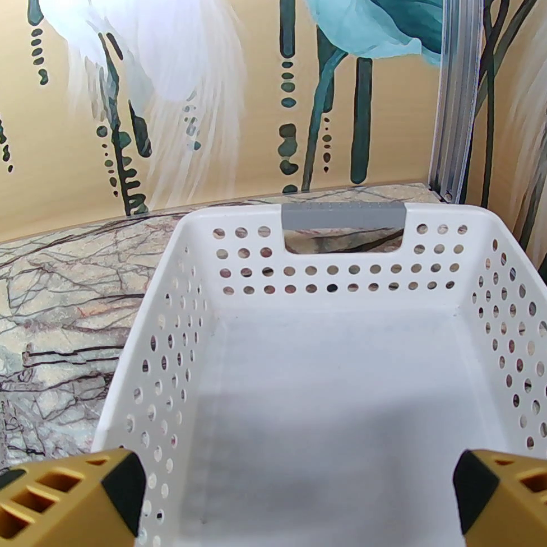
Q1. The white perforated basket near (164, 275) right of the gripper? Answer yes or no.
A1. No

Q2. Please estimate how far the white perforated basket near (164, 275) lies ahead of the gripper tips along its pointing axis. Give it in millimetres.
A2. 107 millimetres

